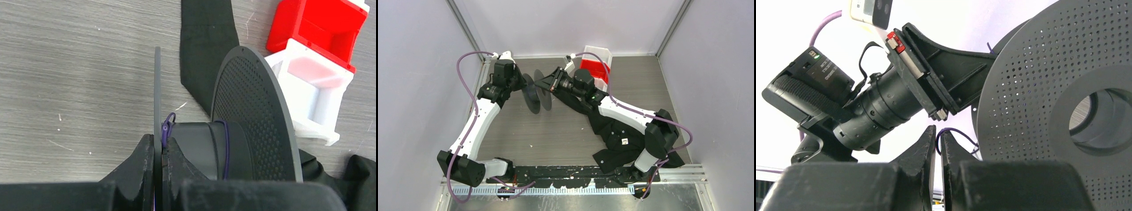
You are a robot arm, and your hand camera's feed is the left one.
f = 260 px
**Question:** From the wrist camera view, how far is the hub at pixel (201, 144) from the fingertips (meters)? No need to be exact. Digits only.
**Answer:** 0.04

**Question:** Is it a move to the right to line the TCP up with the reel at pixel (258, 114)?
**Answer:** Yes.

